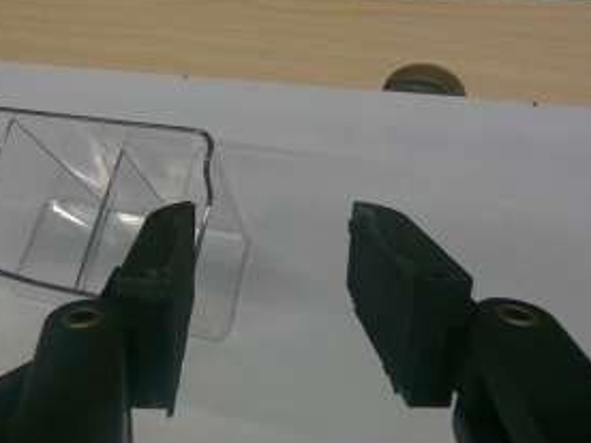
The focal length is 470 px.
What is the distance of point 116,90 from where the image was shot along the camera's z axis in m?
0.284

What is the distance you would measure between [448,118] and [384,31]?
0.087 meters

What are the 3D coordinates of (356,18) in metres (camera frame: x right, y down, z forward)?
(0.040, -0.137, 0.317)

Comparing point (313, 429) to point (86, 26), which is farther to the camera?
point (86, 26)

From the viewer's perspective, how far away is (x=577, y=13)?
12.14 inches

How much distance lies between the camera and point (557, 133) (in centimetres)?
26.0

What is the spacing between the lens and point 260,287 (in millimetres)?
238

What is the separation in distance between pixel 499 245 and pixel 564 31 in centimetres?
15.6

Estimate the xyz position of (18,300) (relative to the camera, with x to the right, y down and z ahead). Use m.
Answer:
(-0.153, 0.044, 0.240)

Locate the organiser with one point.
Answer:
(26, 197)

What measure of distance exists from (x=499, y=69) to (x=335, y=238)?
15.3cm

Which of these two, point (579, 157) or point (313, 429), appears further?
point (579, 157)

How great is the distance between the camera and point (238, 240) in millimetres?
247

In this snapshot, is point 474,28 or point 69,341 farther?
point 474,28

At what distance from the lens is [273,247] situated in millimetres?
245

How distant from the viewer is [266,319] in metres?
0.233

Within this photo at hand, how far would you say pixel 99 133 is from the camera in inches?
6.84

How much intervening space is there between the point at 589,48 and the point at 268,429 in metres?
0.284
